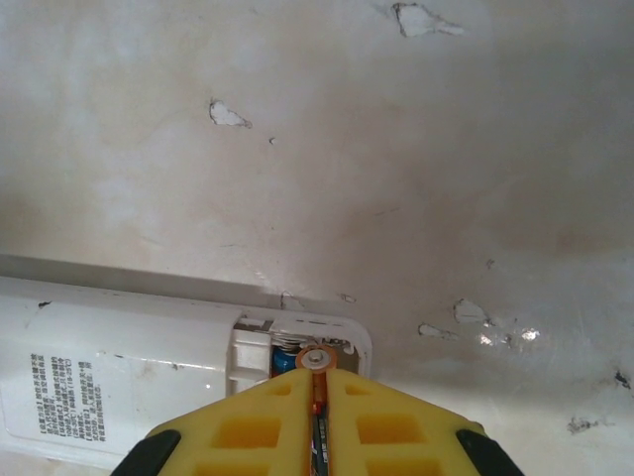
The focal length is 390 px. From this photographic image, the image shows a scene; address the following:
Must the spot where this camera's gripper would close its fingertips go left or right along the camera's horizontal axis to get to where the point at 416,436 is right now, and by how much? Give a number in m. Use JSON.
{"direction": "right", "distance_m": 0.017}

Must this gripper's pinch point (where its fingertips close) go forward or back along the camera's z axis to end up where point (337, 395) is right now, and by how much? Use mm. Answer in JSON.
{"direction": "back", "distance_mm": 17}

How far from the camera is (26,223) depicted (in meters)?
0.119

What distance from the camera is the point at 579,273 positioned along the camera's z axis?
9.5 cm

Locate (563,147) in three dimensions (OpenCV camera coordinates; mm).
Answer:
(57, -22, 90)

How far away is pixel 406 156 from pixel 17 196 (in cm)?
11.5

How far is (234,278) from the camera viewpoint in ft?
0.363

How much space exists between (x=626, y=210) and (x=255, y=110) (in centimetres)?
9.3

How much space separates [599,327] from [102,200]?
138mm

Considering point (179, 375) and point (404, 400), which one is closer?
point (404, 400)

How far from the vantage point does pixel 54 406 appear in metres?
0.109

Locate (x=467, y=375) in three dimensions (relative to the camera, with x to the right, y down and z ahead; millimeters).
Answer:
(41, 36, 105)

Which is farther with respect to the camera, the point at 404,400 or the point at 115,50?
the point at 115,50

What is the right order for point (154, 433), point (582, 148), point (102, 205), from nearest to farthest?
point (154, 433), point (582, 148), point (102, 205)

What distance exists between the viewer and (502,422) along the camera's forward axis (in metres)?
0.106

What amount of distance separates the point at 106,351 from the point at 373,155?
3.40 inches

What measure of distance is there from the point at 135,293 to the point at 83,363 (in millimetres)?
23

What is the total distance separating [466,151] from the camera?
0.306 ft

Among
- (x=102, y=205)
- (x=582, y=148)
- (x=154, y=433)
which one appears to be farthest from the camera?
(x=102, y=205)

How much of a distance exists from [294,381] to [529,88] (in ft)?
0.275

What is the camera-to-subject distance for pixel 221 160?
0.104 m

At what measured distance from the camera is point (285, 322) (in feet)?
0.344

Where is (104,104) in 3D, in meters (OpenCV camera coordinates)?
(-0.058, -0.038, 0.106)

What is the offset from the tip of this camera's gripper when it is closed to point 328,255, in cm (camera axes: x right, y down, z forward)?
(0.2, -3.2, 1.1)

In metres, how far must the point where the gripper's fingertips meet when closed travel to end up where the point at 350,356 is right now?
0.014

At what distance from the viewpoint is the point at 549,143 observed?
3.54 inches
